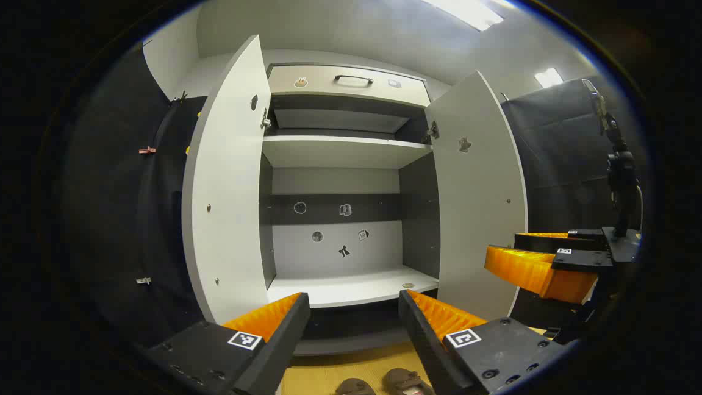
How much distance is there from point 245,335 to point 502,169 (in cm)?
43.6

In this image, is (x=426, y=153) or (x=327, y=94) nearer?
(x=327, y=94)

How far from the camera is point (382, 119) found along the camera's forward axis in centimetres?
67.2

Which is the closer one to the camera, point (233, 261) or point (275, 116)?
point (233, 261)

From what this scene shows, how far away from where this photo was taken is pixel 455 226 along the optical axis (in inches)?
16.87

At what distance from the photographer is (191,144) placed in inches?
6.03

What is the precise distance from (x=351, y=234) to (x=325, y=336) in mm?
420

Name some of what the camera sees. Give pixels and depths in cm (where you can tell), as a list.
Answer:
- dark handle (354, 77): 51.5 cm
- dark stand (621, 181)
- shoe cabinet (347, 288): 50.9 cm

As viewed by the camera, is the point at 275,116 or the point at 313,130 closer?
the point at 275,116

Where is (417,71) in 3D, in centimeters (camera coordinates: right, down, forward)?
(74.8, -164.6, 168.9)

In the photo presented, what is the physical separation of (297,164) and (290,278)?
1.489 ft

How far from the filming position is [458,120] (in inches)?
16.05

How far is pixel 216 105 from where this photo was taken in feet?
0.568

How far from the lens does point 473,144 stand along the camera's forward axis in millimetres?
365

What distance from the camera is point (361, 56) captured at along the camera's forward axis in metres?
1.604

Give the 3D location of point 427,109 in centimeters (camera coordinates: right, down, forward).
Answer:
(24.8, -32.9, 54.5)

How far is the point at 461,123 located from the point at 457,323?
18.96 inches

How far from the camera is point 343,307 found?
2.116 ft
